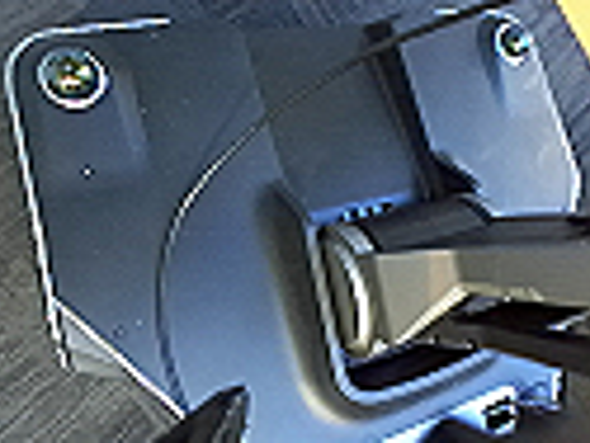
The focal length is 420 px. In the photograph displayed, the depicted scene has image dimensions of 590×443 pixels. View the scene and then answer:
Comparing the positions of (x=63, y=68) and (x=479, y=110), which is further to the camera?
(x=479, y=110)

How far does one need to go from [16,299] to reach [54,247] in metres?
0.310

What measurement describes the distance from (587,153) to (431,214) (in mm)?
855

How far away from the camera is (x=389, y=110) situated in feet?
1.730

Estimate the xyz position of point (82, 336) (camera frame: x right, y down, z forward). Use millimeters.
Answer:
(-185, 101, 369)

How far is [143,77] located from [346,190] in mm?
244

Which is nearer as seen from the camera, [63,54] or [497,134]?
[63,54]

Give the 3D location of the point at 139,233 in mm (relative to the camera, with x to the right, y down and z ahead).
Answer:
(-143, 11, 391)

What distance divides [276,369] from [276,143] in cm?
24.2

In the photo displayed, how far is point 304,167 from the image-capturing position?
19.04 inches

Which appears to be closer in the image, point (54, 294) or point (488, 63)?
point (54, 294)

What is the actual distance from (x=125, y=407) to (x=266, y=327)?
1.216 feet

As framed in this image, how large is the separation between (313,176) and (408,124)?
14.1cm

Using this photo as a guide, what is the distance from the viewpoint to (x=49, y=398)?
0.605m

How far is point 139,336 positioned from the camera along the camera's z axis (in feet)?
1.238

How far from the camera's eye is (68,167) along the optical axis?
0.377 meters

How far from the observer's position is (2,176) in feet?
1.961

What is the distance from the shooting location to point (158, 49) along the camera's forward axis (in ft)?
1.379

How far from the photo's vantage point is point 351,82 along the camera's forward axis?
520mm

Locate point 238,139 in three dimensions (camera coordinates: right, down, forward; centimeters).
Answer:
(-5.7, -8.3, 43.0)

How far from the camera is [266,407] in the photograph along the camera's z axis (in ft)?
1.301
